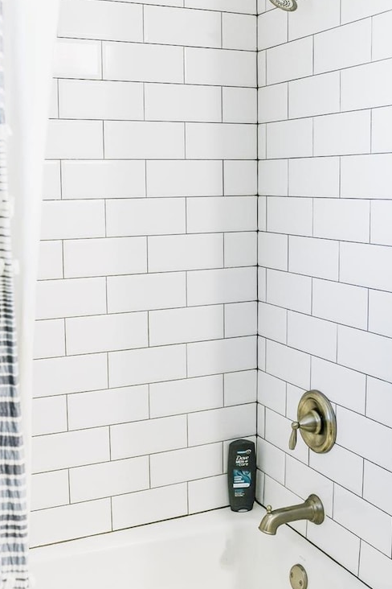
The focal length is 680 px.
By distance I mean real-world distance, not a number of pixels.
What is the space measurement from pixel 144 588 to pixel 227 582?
0.24 m

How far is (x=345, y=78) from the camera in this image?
1547mm

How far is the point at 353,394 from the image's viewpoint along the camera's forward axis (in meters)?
1.59

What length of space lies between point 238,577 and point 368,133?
127cm

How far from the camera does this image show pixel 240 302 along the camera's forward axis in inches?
78.0

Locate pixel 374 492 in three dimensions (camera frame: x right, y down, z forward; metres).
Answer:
(0.40, 0.44, 1.55)

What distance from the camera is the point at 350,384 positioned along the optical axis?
5.25 feet

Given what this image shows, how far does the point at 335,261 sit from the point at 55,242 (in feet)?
2.31

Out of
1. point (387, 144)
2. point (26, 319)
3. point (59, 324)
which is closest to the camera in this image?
point (26, 319)

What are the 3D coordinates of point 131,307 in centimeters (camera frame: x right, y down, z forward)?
(-17, 4, 184)

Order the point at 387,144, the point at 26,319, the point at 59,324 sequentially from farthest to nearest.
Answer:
the point at 59,324 > the point at 387,144 > the point at 26,319

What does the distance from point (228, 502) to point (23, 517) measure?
1012 mm

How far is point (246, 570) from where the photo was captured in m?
1.96

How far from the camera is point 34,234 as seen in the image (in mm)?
1097

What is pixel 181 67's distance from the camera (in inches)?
71.4

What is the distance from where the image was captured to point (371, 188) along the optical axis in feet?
4.89

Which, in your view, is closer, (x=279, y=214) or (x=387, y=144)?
(x=387, y=144)

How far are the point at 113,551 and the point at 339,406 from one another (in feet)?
2.38

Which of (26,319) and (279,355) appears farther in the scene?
(279,355)

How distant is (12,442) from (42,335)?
25.5 inches

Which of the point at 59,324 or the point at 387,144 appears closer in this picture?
the point at 387,144

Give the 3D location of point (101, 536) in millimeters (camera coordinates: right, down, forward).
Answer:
(-257, 656, 1875)

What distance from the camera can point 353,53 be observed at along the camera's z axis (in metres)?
1.51
